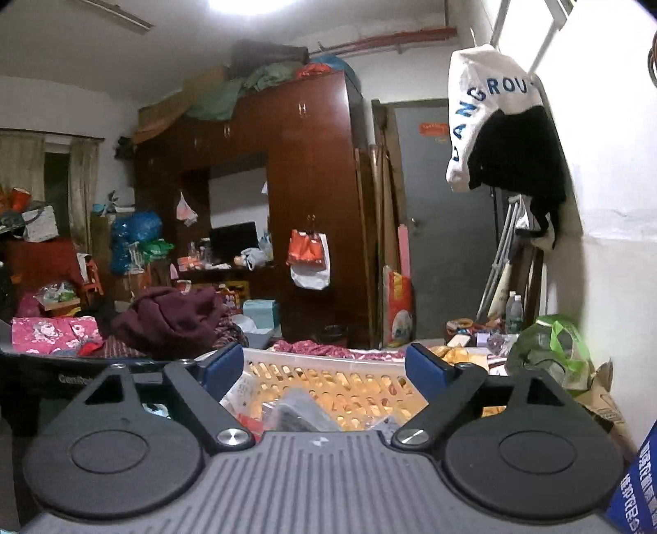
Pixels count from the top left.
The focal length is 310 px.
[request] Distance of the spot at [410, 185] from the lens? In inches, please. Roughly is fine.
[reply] The depth is 97 in.
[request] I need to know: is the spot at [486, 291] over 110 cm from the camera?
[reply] Yes.
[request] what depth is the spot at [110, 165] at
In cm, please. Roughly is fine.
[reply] The spot at [110, 165] sits about 311 cm away.
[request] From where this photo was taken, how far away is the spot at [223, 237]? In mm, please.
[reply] About 3088 mm from the camera.
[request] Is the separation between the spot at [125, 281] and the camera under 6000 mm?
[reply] Yes.
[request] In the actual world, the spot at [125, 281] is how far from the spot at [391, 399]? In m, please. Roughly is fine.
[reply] I'd say 3.32 m.
